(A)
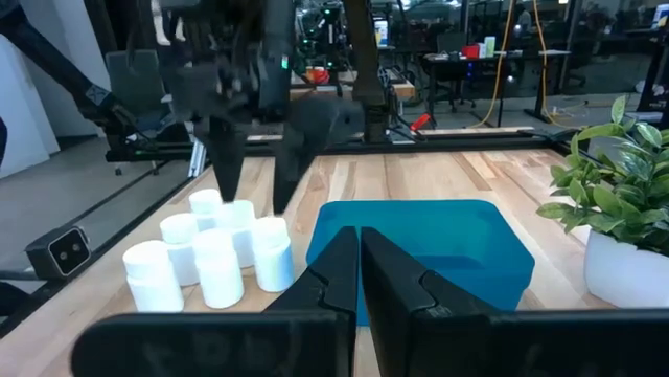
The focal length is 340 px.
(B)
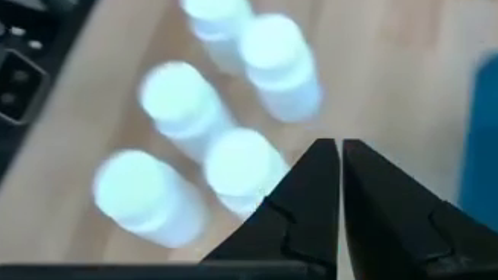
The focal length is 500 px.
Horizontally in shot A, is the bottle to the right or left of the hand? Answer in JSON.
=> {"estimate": "left"}
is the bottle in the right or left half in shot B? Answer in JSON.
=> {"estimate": "left"}
